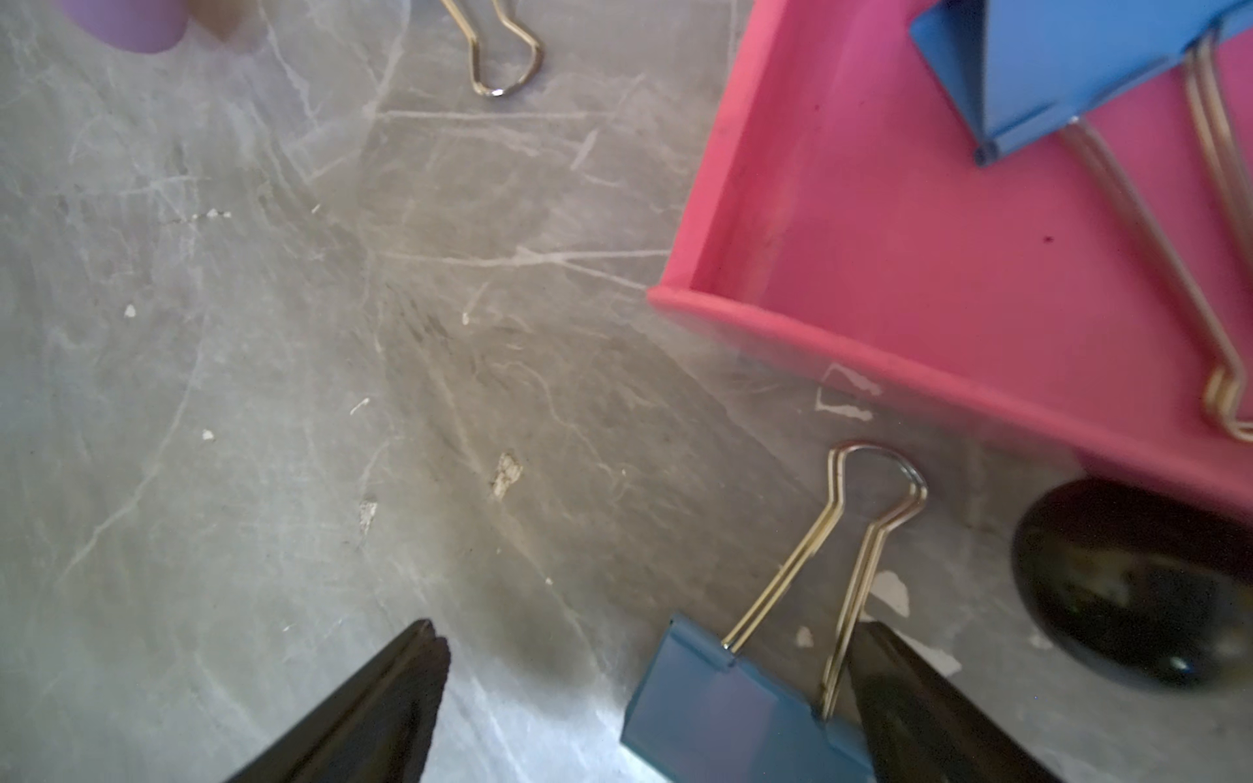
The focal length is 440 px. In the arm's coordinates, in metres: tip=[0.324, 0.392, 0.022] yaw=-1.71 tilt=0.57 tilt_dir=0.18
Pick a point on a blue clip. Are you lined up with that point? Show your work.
Blue clip: at (731, 706)
Where the gripper would land: (653, 616)
Error right in the image ≈ 0.019 m
Error up in the image ≈ -0.018 m
Image right, in the arm's axes = (cos(yaw), sin(yaw)) = (cos(-1.71), sin(-1.71)) = (-0.139, -0.990)
Image up, in the arm's axes = (-sin(yaw), cos(yaw)) = (0.990, -0.139)
Move = error right × image right + error up × image up = 0.019 × (-0.139, -0.990) + (-0.018) × (0.990, -0.139) = (-0.020, -0.016) m
New position = tip + move = (0.324, 0.392) + (-0.020, -0.016) = (0.304, 0.376) m
Distance to move = √((-0.020)² + (-0.016)²) = 0.026 m
Lined up (within 0.02 m)? 0.026 ≥ 0.02, so no
